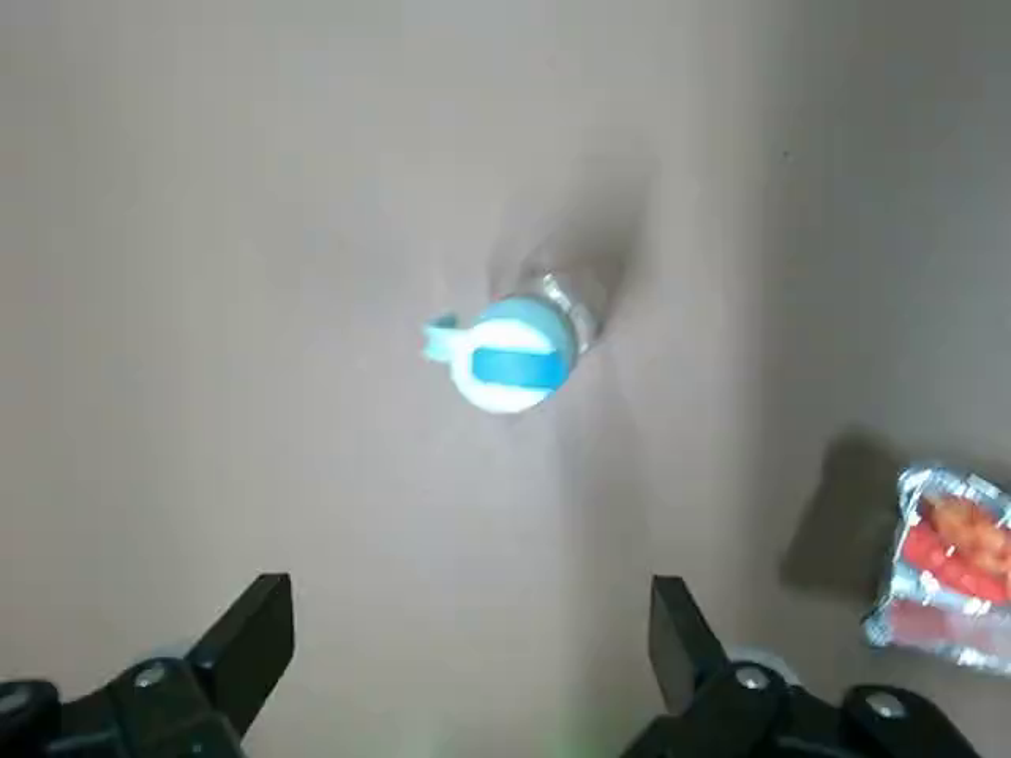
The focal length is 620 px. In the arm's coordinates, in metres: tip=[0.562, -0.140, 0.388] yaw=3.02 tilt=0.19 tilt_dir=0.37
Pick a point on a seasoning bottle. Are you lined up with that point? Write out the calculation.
Seasoning bottle: at (520, 346)
Where the gripper would land: (582, 350)
Offset right in the picture ~ -0.021 m
Offset up in the picture ~ 0.032 m
Picture right, in the arm's axes = (cos(yaw), sin(yaw)) = (cos(3.02), sin(3.02)) = (-0.993, 0.121)
Picture up, in the arm's axes = (-sin(yaw), cos(yaw)) = (-0.121, -0.993)
Move = offset right * picture right + offset up * picture up = -0.021 * (-0.993, 0.121) + 0.032 * (-0.121, -0.993) = (0.017, -0.034) m
Goal = tip + move = (0.562, -0.140) + (0.017, -0.034) = (0.579, -0.174) m
Length of the move = sqrt(0.017**2 + (-0.034)**2) = 0.038 m
Lined up (within 0.02 m)? 0.038 >= 0.02, so no
